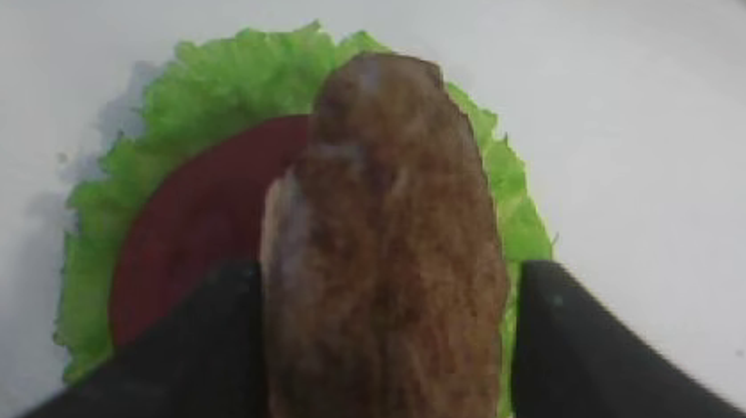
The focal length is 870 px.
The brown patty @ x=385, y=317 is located 1.4 centimetres from the end effector's fingertips.
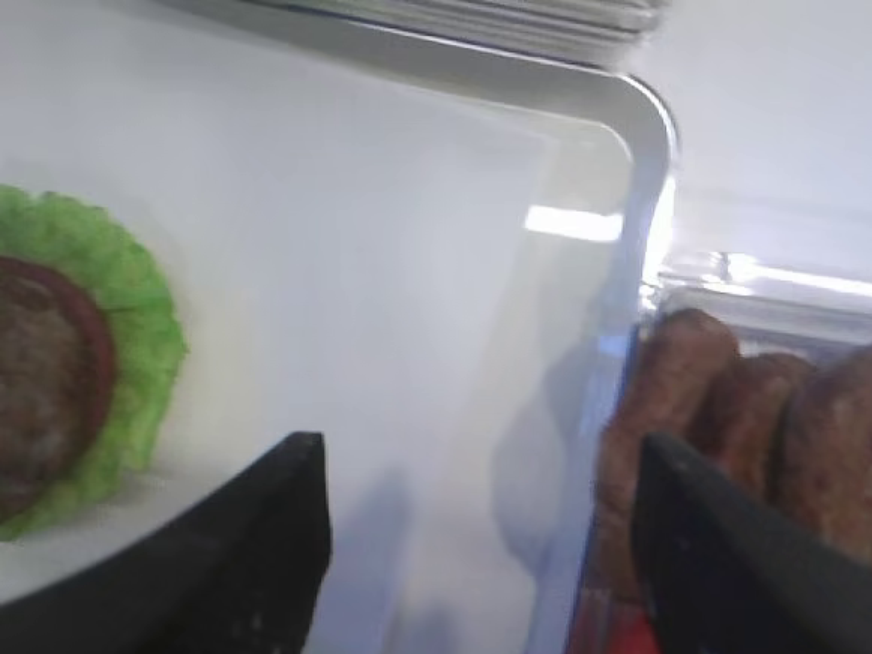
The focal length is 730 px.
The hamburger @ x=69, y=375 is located 16.9 centimetres from the end effector's fingertips.
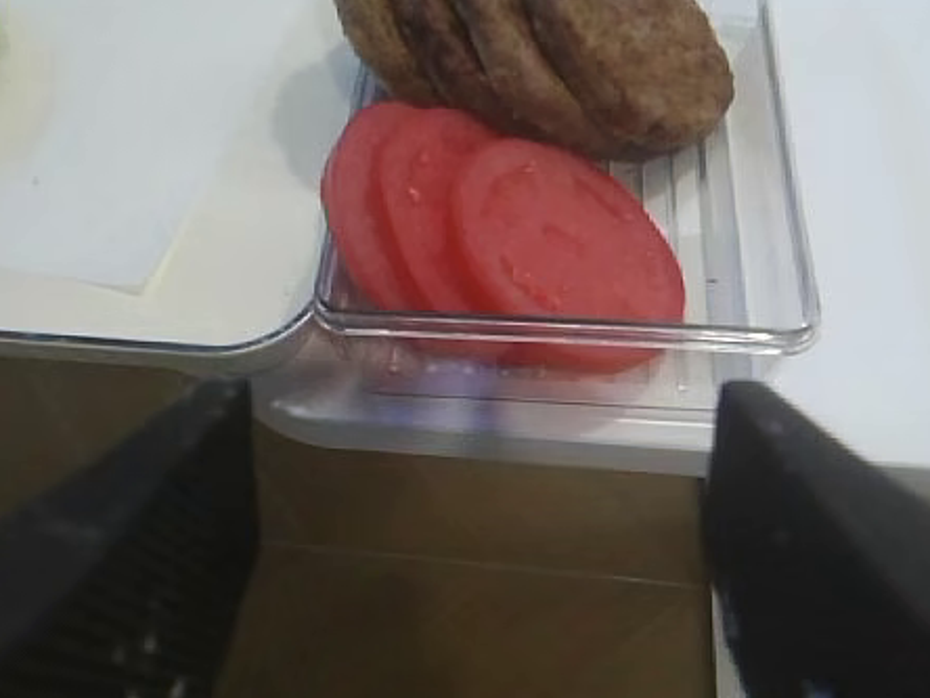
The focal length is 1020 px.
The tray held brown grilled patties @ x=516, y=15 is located 22.4 centimetres from the end effector's fingertips.
